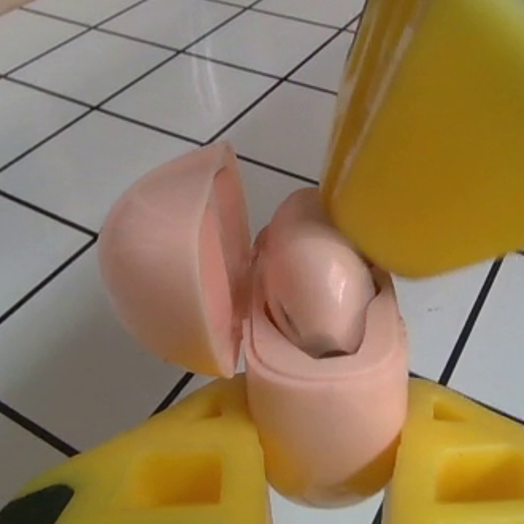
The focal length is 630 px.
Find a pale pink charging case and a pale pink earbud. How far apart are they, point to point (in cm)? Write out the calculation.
Pale pink charging case: pixel (326, 418), depth: about 7.0 cm
Pale pink earbud: pixel (326, 291), depth: about 7.3 cm
Difference across the image: about 1.4 cm
Depth difference = 7.3 - 7.0 = 0.3 cm
Distance = sqrt(difference across the image^2 + depth difference^2) = sqrt(1.4^2 + 0.3^2) = 1.4 cm
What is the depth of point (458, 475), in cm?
7.1
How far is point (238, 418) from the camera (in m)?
0.076
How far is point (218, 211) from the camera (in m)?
0.083
